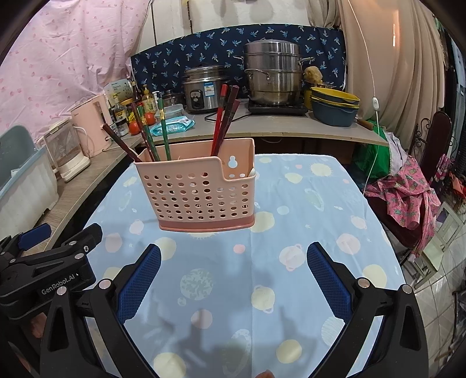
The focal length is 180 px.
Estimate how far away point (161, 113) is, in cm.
26.0
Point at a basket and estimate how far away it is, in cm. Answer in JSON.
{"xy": [196, 192], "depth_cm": 27.1}
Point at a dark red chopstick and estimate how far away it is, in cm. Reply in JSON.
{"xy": [222, 99], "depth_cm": 24.9}
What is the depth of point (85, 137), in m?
0.526
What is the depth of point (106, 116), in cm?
54.9
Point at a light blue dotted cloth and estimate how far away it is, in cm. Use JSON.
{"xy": [232, 303], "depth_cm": 21.7}
